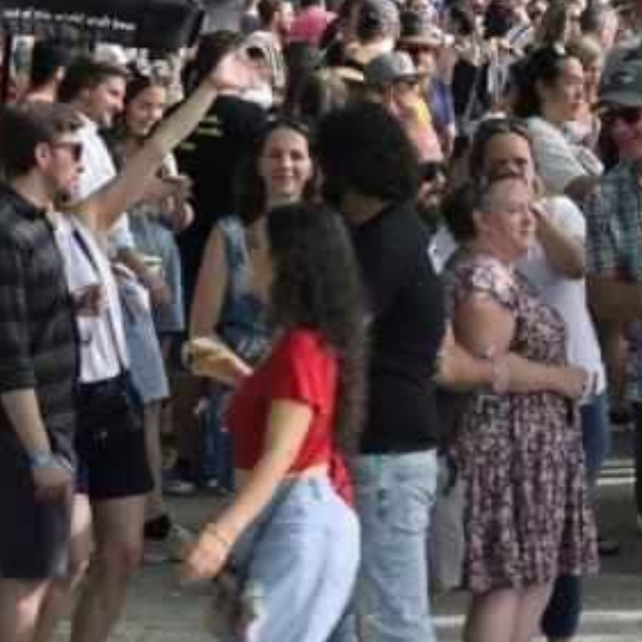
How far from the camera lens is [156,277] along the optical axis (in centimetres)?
1113

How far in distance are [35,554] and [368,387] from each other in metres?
1.33

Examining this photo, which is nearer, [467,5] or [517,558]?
[517,558]

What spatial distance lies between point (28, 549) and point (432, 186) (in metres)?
3.64

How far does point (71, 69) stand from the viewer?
1091cm

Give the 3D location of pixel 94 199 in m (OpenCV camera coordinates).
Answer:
(-0.65, -0.35, 8.49)

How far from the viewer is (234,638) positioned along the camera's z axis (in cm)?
639

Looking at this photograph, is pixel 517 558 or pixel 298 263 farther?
pixel 517 558

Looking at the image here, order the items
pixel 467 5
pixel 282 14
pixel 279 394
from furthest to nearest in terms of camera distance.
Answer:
1. pixel 467 5
2. pixel 282 14
3. pixel 279 394

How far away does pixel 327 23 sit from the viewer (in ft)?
72.1

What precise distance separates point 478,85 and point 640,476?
12965 mm

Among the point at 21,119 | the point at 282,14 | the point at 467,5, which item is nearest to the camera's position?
the point at 21,119

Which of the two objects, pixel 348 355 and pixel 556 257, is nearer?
pixel 348 355

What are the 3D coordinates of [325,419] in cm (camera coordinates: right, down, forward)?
(1, 21, 641)

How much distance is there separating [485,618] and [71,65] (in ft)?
12.0

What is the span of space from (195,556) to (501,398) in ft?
6.64

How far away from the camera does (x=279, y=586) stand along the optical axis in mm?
6361

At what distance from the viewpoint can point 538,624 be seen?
28.9 ft

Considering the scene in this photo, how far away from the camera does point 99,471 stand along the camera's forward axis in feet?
27.5

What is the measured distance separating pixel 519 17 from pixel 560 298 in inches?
732

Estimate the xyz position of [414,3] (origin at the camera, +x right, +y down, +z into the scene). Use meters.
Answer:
(0.77, -2.62, 24.33)

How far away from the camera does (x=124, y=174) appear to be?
8.35 m

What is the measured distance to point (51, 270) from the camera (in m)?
7.88
